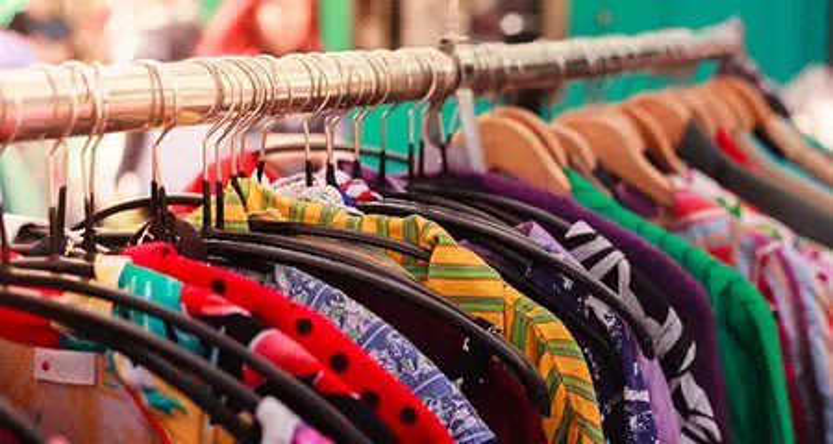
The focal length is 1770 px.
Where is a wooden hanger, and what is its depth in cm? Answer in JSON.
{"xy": [517, 152], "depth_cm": 138.6}
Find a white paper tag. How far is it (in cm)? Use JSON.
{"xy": [65, 367], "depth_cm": 99.4}
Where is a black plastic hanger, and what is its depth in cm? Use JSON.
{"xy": [376, 280], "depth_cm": 102.1}
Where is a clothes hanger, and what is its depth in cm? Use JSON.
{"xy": [419, 298], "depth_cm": 101.8}
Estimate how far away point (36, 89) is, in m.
0.94
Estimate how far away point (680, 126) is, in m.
1.68
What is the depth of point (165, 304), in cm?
93.6
